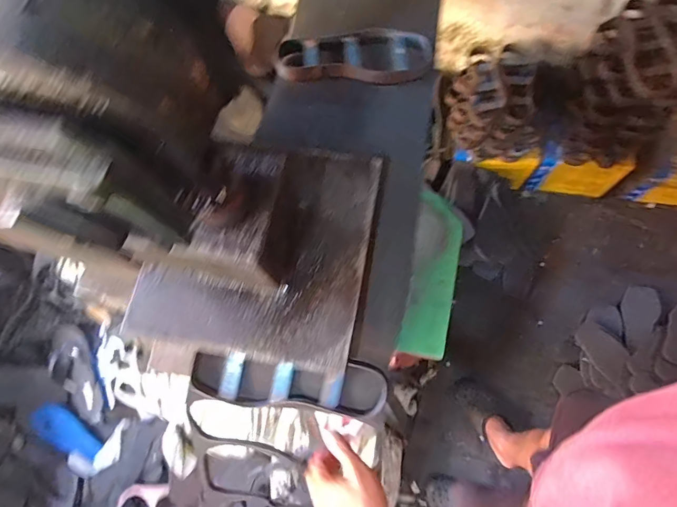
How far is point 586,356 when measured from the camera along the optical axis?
1.21 m

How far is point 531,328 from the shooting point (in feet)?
4.19

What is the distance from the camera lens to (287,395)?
0.55 meters

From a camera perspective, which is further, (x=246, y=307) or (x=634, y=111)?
(x=634, y=111)

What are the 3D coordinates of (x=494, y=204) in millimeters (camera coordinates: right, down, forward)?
(508, -159, 1314)

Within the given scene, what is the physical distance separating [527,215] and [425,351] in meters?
0.96

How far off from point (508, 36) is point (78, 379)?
1.52 meters

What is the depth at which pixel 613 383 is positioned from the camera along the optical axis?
3.814 ft

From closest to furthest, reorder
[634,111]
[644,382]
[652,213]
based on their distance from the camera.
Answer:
[634,111], [644,382], [652,213]

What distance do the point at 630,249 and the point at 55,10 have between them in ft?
5.25

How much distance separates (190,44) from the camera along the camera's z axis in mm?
241

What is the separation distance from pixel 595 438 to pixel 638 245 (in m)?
1.30

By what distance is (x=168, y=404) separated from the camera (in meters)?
1.14

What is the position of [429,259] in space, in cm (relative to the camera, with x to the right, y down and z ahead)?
(13.4, 0.8, 59.5)

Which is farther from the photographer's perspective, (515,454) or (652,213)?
(652,213)

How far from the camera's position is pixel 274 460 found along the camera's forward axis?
1098mm

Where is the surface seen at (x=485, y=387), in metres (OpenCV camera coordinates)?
(0.448, 0.411, 1.228)

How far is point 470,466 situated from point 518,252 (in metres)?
0.68

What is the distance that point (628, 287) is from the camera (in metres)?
1.31

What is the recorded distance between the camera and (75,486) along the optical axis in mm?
1089

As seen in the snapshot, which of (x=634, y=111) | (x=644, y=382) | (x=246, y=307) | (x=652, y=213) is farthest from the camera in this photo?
(x=652, y=213)

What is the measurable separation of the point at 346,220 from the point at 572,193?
1.14 metres
